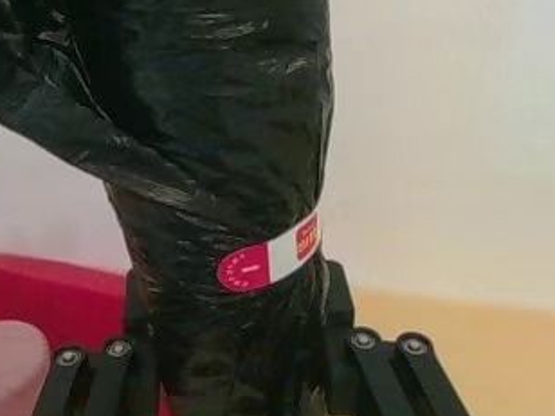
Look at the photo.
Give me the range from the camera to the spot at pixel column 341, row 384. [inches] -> I'd say 5.9 inches.
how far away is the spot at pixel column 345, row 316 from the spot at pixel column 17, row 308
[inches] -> I get 11.3 inches.
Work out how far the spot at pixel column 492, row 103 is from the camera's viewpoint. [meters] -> Looks like 0.285 meters.
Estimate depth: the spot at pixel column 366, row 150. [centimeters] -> Roughly 31.0 centimeters from the viewpoint.
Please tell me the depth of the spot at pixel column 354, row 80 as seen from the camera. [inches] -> About 11.6 inches from the camera.
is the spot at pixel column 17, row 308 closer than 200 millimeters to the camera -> No
